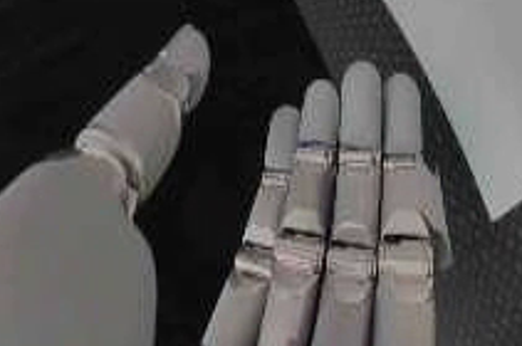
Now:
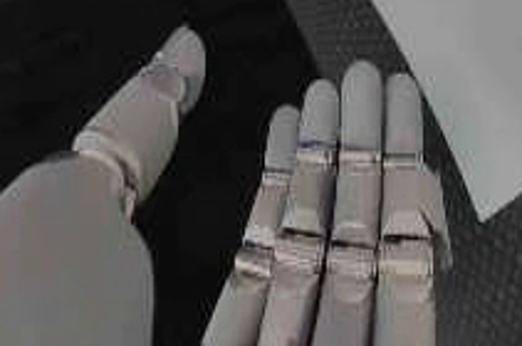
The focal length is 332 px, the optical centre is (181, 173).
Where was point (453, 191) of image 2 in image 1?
[463, 190]
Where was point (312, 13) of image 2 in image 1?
[319, 9]
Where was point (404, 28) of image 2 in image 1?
[414, 24]
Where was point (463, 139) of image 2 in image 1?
[475, 137]
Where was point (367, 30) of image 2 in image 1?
[375, 26]
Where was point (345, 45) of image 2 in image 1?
[352, 42]
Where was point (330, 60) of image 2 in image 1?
[337, 57]
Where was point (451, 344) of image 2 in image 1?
[460, 345]
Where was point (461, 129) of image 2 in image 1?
[472, 127]
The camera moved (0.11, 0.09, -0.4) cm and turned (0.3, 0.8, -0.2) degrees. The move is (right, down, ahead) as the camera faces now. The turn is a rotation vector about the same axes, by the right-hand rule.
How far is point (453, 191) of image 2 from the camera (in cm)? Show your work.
In image 1: (463, 190)
Lens distortion: too large to triangulate
Depth by eye ≈ 17.2 cm
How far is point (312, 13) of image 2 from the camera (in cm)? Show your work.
In image 1: (319, 9)
Lens distortion: too large to triangulate
Depth by eye ≈ 32.4 cm
